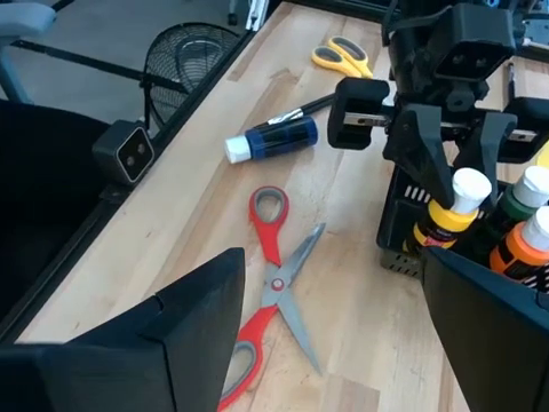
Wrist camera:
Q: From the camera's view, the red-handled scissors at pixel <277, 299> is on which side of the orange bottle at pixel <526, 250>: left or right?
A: Left
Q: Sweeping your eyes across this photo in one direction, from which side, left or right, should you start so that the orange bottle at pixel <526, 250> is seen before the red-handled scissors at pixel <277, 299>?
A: Right
